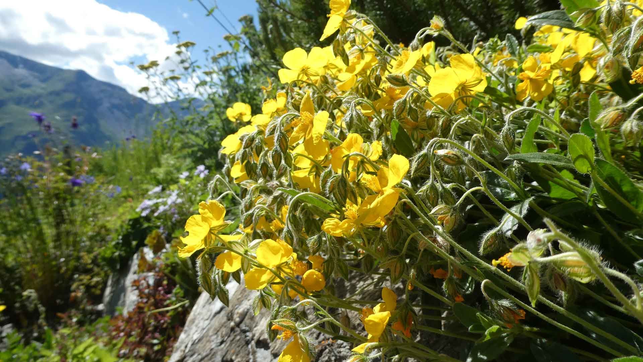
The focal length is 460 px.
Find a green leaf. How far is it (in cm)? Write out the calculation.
Pixel: (597, 128)
Edge pixels: (591, 93), (608, 161)
Size in pixels = sqrt((608 - 591)^2 + (161 - 93)^2) = 70 px
Physical size ≈ 2.7 cm
Distance = focal length * physical size / size in pixels = 460 * 2.7 / 70 = 17.7 cm
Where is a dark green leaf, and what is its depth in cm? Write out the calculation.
Pixel: (543, 159)
Edge pixels: (507, 156), (573, 164)
Size in pixels = sqrt((573 - 507)^2 + (164 - 156)^2) = 66 px
Physical size ≈ 2.4 cm
Distance = focal length * physical size / size in pixels = 460 * 2.4 / 66 = 16.7 cm
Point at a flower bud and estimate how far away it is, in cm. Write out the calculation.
Pixel: (574, 267)
Edge pixels: (555, 259), (595, 278)
Size in pixels = sqrt((595 - 555)^2 + (278 - 259)^2) = 44 px
Physical size ≈ 1.2 cm
Distance = focal length * physical size / size in pixels = 460 * 1.2 / 44 = 12.5 cm
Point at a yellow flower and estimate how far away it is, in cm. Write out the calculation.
Pixel: (310, 129)
Edge pixels: (306, 93), (315, 159)
Size in pixels = sqrt((315 - 306)^2 + (159 - 93)^2) = 67 px
Physical size ≈ 2.9 cm
Distance = focal length * physical size / size in pixels = 460 * 2.9 / 67 = 19.9 cm
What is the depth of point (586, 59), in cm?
22.2
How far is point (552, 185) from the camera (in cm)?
18.7
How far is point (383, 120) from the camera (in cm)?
22.4
